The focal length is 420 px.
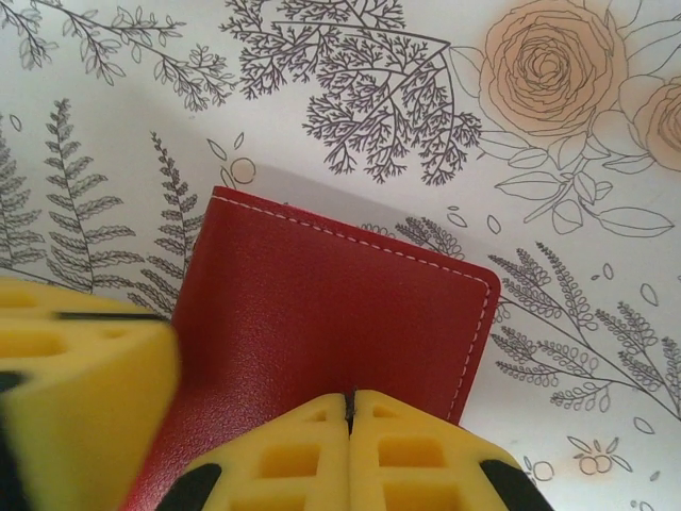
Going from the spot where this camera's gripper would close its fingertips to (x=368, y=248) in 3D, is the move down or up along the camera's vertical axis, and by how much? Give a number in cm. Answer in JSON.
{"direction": "up", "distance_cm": 3.7}

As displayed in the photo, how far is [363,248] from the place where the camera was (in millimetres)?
98

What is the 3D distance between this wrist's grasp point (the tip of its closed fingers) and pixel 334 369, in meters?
0.01

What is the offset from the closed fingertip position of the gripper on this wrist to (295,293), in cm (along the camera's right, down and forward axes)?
(-1.3, -2.7, 0.6)

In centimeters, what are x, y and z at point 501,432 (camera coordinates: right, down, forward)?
(4.5, 5.0, 11.7)

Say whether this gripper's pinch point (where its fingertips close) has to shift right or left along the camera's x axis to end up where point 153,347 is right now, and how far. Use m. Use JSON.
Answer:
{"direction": "left", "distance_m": 0.039}

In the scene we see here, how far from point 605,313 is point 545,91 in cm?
6.5

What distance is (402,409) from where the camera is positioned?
0.265 feet

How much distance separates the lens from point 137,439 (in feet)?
0.25

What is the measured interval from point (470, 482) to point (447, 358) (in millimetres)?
42

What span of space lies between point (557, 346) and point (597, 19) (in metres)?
0.09

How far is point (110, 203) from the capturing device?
11.9cm

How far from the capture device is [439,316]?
0.10 m

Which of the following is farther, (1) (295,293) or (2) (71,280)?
(2) (71,280)

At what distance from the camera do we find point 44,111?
11.9 cm

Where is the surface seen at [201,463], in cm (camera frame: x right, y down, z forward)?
(-2.2, 3.2, 6.4)

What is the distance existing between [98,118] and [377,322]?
0.322 feet

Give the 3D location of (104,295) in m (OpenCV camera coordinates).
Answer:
(-0.069, 0.012, 0.119)

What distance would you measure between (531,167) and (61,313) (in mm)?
118

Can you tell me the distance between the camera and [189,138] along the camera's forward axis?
0.12 m

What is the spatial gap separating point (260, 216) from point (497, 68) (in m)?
0.08

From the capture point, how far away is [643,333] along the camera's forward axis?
11.5cm

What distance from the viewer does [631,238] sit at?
11.5cm
